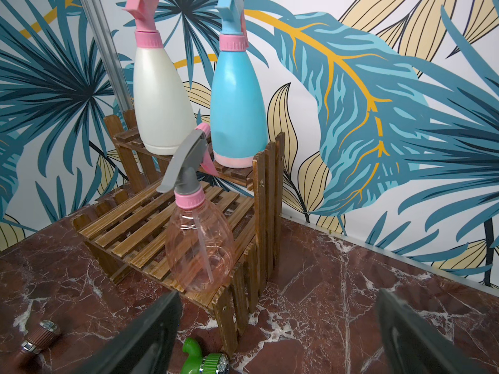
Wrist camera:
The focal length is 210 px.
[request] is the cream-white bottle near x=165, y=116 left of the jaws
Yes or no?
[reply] yes
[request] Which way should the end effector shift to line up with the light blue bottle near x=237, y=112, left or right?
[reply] left
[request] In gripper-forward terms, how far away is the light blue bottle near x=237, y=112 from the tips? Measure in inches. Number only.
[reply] 8.3
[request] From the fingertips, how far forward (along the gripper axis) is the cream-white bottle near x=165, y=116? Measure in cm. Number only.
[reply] 24.2
